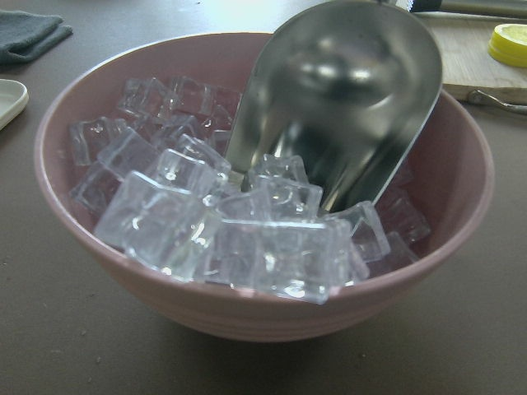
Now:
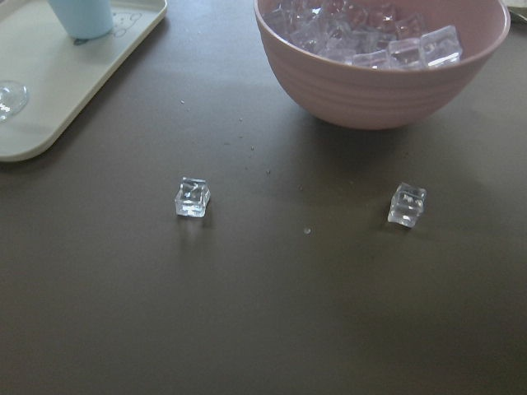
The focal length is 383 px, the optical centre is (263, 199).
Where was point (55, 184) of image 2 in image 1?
out of view
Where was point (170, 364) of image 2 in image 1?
out of view
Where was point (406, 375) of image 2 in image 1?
out of view
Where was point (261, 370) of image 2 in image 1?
out of view
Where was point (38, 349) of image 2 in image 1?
out of view
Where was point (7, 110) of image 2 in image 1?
out of view
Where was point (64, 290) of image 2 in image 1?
out of view
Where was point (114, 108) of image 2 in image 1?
out of view
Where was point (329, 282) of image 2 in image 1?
out of view
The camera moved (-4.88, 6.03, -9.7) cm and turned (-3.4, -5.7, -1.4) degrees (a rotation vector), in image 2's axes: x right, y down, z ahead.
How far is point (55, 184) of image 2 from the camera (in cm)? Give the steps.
Same point in image 1: out of view, so can't triangulate
Depth by eye ≈ 32.5 cm
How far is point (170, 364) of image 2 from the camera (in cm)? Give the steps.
Same point in image 1: out of view, so can't triangulate
Depth by eye ≈ 23.2 cm
